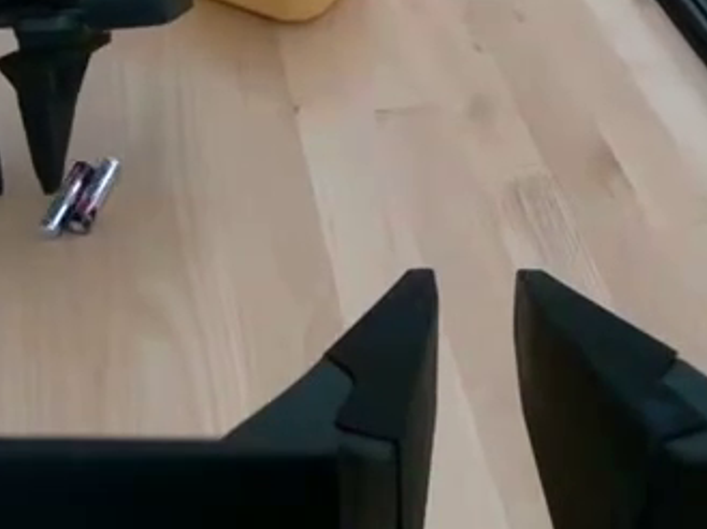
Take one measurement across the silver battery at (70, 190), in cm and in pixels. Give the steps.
Real size ≈ 4.0 cm
Endpoints: (46, 235), (86, 164)
Size in pixels = sqrt((86 - 46)^2 + (235 - 164)^2) = 81 px
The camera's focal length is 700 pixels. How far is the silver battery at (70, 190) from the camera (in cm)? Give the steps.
Distance from the camera = focal length * real size / size in pixels = 700 * 4.0 / 81 = 34.6 cm
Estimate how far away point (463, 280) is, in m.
0.35
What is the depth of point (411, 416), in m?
0.07
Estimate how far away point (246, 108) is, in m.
0.40
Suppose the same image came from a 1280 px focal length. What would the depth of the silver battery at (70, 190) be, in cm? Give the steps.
Distance from the camera = focal length * real size / size in pixels = 1280 * 4.0 / 81 = 63.2 cm
